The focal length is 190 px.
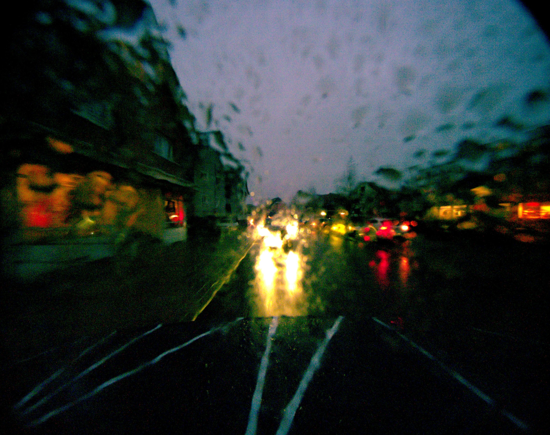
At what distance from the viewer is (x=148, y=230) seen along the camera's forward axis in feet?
32.0

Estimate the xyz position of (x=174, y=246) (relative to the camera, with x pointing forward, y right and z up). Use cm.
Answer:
(1077, -564, -147)

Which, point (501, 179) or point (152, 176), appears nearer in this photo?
point (152, 176)

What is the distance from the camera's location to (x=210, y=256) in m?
8.38

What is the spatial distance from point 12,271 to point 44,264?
615 mm

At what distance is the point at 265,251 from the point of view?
1122 centimetres

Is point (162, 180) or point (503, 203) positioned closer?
point (162, 180)

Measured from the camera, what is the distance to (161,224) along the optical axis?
9.85 m

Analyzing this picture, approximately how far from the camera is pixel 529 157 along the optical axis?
1914 centimetres

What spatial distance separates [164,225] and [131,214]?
59.8 inches

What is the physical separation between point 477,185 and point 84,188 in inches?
1469

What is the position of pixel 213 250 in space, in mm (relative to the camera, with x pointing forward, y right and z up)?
(9834, -3160, -1557)

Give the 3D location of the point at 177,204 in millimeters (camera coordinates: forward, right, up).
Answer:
(11903, -6051, 903)

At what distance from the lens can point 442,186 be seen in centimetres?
2929

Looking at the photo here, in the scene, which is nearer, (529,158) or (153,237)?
(153,237)

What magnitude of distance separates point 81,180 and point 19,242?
7.99ft

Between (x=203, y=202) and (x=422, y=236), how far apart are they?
19.7 meters

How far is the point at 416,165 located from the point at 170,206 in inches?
1525

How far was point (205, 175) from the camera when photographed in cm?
2030

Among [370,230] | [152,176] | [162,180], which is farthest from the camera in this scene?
[370,230]

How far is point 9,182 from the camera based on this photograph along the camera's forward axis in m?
4.50

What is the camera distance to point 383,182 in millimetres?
48652

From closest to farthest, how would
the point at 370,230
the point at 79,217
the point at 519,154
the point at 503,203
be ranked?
the point at 79,217, the point at 370,230, the point at 519,154, the point at 503,203
